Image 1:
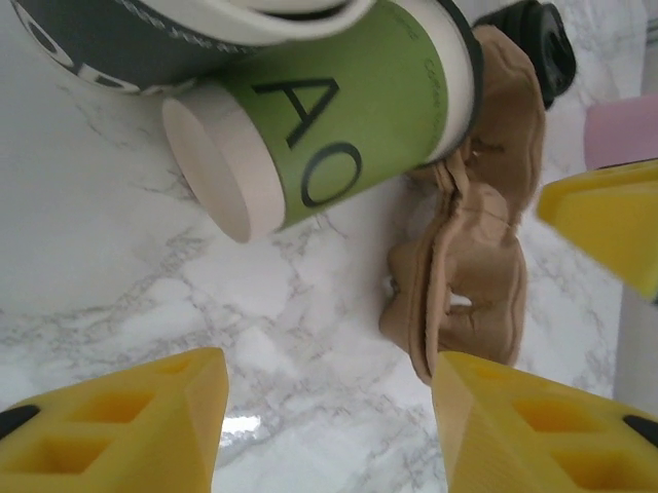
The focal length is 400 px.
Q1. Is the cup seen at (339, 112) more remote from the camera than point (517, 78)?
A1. nope

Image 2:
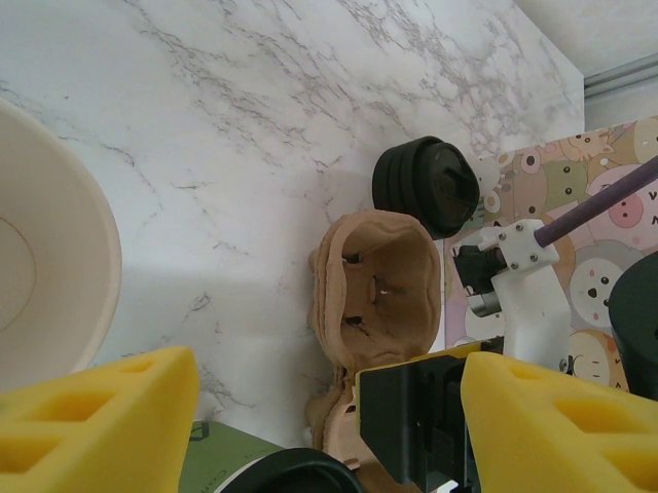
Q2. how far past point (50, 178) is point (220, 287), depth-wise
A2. ~155 mm

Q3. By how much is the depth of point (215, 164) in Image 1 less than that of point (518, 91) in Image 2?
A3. 397 mm

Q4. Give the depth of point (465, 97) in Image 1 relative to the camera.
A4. ~170 mm

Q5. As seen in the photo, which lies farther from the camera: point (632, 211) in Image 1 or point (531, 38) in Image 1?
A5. point (531, 38) in Image 1

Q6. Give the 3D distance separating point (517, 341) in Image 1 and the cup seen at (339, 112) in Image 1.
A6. ~205 mm

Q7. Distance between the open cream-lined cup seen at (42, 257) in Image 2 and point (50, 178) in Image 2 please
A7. ~94 mm

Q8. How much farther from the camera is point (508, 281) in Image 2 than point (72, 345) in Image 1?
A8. 28 mm

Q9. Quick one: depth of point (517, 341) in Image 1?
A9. ~265 mm

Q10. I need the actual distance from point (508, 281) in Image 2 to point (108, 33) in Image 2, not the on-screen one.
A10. ~249 mm

